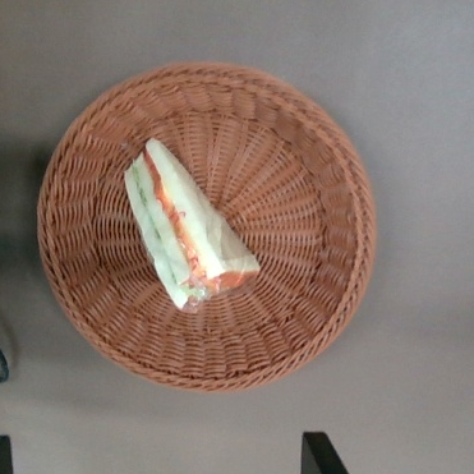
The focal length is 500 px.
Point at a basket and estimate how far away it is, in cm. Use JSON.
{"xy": [265, 152], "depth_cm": 43.5}
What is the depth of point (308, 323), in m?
0.466
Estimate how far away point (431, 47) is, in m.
0.414
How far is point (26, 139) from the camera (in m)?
0.464
